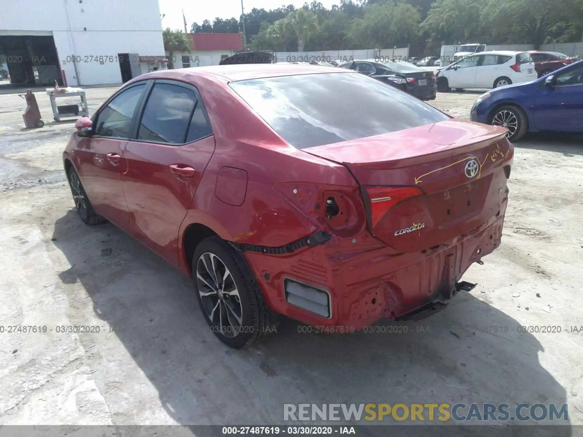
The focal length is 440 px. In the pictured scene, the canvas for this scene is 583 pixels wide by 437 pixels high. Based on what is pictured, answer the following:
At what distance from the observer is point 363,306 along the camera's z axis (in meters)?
2.23

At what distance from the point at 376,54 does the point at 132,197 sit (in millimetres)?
47731

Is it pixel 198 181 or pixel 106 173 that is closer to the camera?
pixel 198 181

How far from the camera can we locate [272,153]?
91.9 inches

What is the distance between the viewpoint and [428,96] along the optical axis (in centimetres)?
1466

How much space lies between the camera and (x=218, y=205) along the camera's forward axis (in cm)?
259

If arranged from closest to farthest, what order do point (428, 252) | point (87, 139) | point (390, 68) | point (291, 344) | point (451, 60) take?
point (428, 252) → point (291, 344) → point (87, 139) → point (390, 68) → point (451, 60)

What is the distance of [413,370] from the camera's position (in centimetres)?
267

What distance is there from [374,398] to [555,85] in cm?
731

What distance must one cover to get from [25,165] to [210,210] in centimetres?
760

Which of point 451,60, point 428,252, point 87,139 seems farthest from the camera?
point 451,60

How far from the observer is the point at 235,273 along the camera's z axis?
2.61 metres

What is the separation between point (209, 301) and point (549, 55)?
21379 mm

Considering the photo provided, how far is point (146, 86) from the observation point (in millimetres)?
3637

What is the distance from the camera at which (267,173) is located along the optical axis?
230 centimetres

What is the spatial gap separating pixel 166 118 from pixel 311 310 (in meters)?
1.90

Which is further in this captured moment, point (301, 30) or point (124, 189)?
point (301, 30)

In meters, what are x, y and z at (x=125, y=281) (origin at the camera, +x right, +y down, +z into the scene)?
(-1.49, 0.57, 3.92)

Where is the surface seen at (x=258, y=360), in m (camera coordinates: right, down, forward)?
(-0.21, 0.92, 2.82)

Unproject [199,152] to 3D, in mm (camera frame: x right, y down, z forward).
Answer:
(-588, -423, 2785)

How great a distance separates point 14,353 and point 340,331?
2.30 meters

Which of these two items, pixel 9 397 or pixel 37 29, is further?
pixel 37 29

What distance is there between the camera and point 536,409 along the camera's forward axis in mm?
2357
